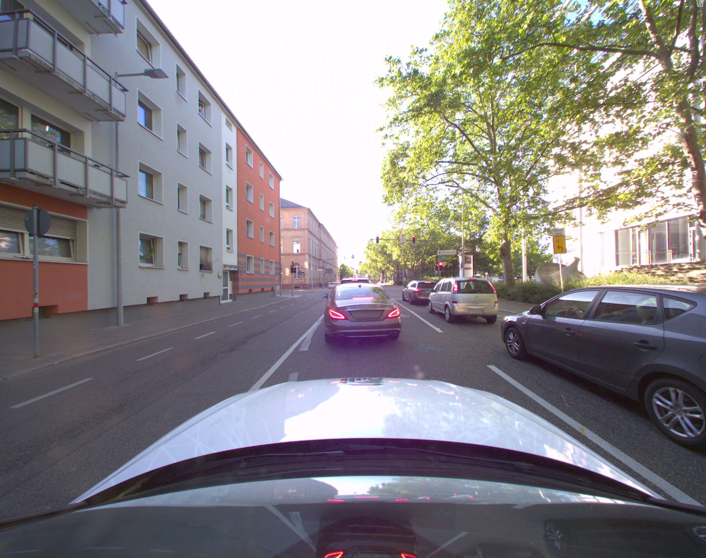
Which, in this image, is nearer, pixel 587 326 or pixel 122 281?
pixel 587 326

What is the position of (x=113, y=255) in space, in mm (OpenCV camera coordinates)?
(-8437, -736, 9110)

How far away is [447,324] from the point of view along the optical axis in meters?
8.90

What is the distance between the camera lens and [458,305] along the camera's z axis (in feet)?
29.4

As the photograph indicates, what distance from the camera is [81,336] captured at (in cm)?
752

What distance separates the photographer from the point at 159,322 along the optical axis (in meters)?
9.95

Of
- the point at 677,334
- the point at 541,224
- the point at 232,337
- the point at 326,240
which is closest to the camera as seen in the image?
the point at 677,334

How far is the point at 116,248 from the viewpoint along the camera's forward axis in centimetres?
921

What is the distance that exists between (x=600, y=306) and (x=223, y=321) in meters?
11.5

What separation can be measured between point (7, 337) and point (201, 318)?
4997 mm

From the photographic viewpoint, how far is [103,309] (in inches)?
351

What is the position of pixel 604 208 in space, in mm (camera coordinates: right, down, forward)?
(9059, -2502, 9703)

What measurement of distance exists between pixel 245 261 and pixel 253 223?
133 inches

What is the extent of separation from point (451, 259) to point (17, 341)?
54907 millimetres

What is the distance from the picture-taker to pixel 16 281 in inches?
257

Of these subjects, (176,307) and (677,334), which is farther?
(176,307)

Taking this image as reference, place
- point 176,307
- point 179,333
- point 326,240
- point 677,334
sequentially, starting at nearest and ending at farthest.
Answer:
1. point 677,334
2. point 179,333
3. point 176,307
4. point 326,240

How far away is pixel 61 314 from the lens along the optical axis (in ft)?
25.1

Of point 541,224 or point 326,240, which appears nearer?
point 541,224

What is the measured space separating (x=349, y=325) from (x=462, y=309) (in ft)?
16.2

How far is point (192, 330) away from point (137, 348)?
2.52m

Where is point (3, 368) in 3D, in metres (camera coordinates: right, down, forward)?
(-6.70, 1.70, 4.99)

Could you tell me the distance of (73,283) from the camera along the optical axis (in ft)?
25.7
